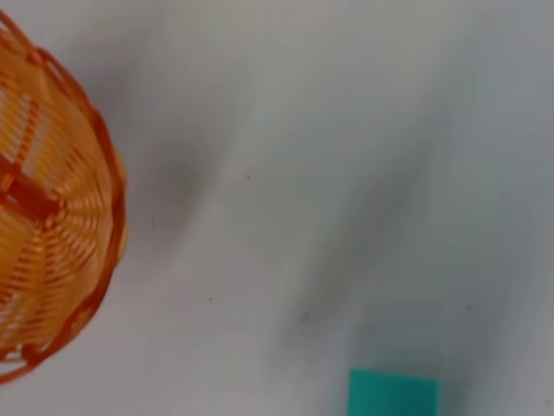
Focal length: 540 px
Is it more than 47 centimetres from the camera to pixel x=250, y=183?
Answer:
No
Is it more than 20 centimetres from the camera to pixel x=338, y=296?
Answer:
Yes
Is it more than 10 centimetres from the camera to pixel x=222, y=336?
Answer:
Yes
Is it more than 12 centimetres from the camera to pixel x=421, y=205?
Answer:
Yes
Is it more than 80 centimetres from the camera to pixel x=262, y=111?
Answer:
No
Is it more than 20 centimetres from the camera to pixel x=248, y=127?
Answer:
Yes
